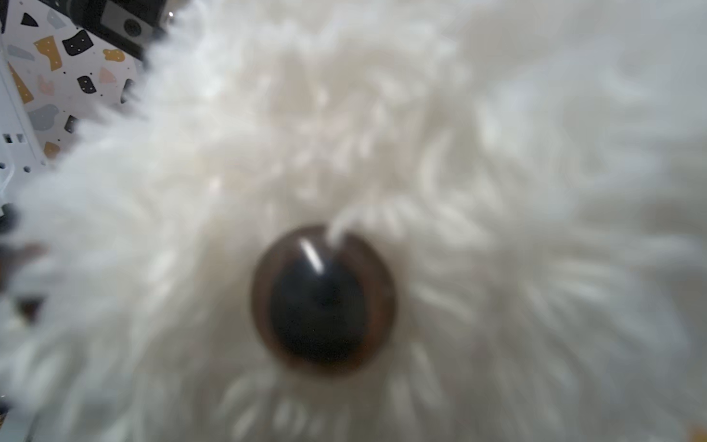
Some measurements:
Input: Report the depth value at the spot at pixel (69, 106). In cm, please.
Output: approx. 52.6 cm
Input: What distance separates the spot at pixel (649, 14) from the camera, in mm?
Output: approx. 50 mm
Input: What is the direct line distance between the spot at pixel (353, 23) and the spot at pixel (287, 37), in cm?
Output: approx. 1.0 cm
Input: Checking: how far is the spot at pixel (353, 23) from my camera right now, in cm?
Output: approx. 4.6 cm
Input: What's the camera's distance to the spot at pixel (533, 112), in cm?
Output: approx. 5.0 cm
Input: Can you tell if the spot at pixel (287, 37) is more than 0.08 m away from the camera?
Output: nope
